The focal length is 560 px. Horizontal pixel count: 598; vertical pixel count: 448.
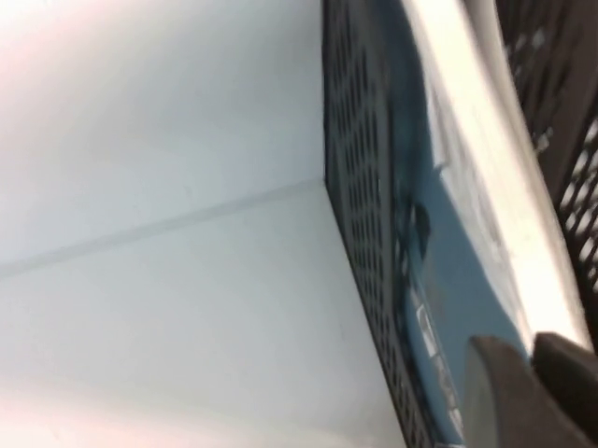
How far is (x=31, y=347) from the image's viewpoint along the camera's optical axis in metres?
0.47

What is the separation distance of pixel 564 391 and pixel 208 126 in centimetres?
32.7

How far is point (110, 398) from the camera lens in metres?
0.45

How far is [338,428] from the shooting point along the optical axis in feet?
1.45

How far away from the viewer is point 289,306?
478 mm

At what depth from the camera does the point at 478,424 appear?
96 millimetres

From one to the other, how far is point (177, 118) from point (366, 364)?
0.803 ft

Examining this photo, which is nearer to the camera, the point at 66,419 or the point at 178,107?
the point at 178,107

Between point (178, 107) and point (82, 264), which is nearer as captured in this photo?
point (178, 107)

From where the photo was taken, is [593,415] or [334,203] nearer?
[593,415]

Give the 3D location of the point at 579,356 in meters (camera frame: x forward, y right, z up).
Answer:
(0.100, 0.050, -0.022)

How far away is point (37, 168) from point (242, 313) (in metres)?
0.20

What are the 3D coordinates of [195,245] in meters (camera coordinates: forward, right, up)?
(0.499, -0.088, -0.012)

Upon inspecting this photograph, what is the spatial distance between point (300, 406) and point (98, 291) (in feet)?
0.65

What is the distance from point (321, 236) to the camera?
50.0 centimetres

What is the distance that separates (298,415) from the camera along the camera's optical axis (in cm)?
44.7

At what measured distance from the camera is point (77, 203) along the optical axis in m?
0.43
